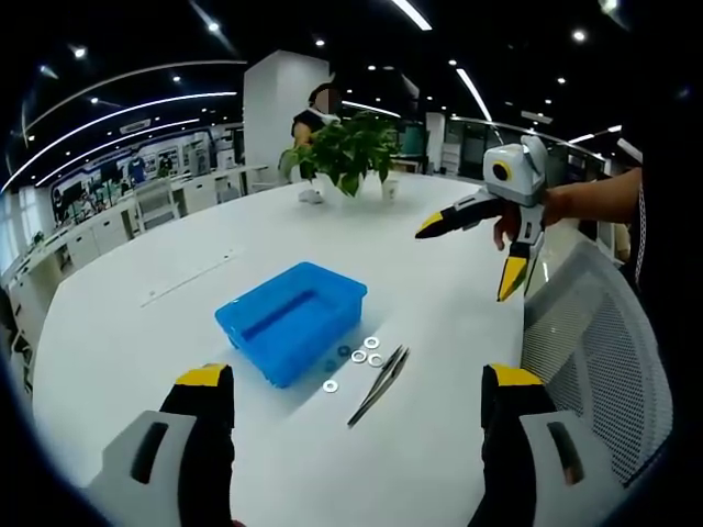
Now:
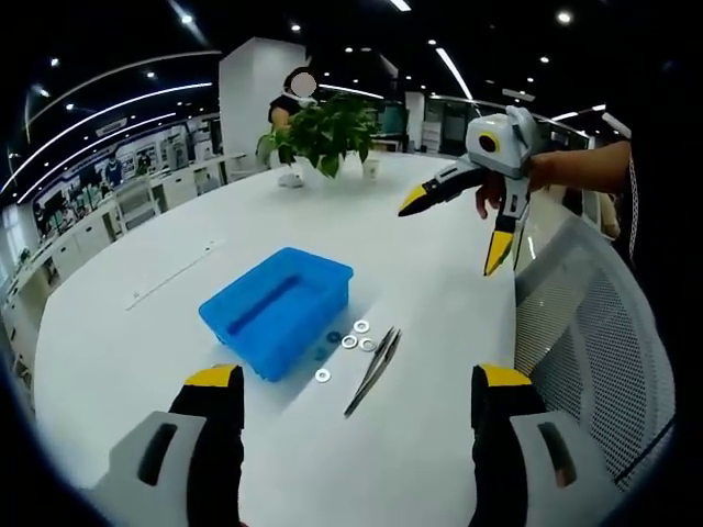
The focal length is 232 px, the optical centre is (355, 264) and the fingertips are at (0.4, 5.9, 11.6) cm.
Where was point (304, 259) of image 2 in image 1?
[321, 274]
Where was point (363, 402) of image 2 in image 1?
[367, 414]
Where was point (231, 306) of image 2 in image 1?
[247, 313]
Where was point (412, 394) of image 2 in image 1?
[416, 410]
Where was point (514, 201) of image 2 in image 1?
[528, 228]
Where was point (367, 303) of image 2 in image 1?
[378, 321]
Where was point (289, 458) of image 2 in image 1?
[291, 461]
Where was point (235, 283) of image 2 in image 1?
[252, 292]
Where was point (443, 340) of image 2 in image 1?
[451, 361]
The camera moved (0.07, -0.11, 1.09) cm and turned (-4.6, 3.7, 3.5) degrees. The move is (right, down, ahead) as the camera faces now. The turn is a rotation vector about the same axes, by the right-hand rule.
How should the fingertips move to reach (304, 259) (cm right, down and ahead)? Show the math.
Same point in image 1: (321, 274)
Lens distortion: small
Without the rotation = (321, 274) rotated by (4.6, -3.7, -3.5) degrees = (306, 258)
Disparity in x = 306 - 304 = 2 px, too small to triangulate
Estimated depth: about 32.4 cm
Right of the camera: about -7.3 cm
Down from the camera: about -0.7 cm
Offset = (right, down, depth) - fingertips = (-7.3, -0.7, 32.4) - (0.4, 5.9, 11.6) = (-7.7, -6.6, 20.8) cm
Between the fingers? no
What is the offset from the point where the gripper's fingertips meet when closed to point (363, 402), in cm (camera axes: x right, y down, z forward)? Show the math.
Same point in image 1: (367, 414)
Lens distortion: too large to triangulate
Estimated depth: about 19.4 cm
Right of the camera: about 0.7 cm
Down from the camera: about 13.2 cm
Offset = (right, down, depth) - fingertips = (0.7, 13.2, 19.4) - (0.4, 5.9, 11.6) = (0.3, 7.3, 7.8) cm
Between the fingers? no
